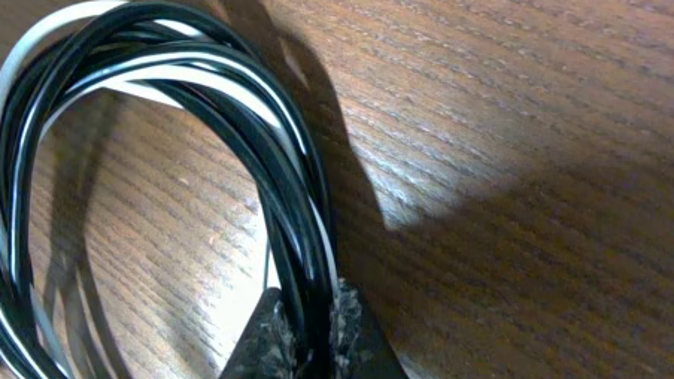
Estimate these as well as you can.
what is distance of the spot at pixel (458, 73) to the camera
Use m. Approximately 0.095 meters.
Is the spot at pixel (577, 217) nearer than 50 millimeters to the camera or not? nope
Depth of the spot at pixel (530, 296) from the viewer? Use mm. Somewhere near 94 millimeters.
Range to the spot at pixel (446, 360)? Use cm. The spot at pixel (446, 360) sits about 10.0 centimeters away.
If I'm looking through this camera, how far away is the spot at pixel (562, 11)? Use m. Its depth is about 0.088 meters.
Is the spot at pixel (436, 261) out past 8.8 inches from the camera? nope
